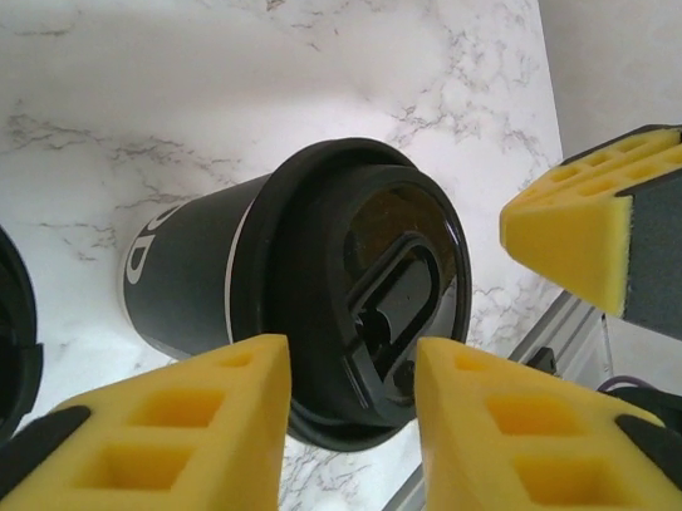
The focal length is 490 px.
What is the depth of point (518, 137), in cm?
49.7
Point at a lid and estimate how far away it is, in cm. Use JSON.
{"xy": [369, 275], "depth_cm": 12.2}
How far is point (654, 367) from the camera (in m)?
0.659
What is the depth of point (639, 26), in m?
0.565
